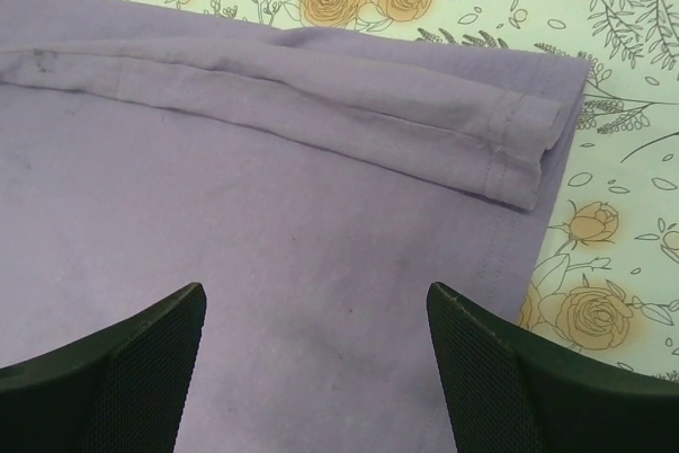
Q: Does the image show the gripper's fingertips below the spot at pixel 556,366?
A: No.
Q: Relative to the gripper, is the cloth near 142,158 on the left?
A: yes
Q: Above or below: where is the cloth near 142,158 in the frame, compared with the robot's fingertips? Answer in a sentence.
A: The cloth near 142,158 appears above the robot's fingertips in the frame.
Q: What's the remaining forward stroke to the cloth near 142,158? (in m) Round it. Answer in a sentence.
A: The approach depth from the fingertips to the cloth near 142,158 is about 0.12 metres.
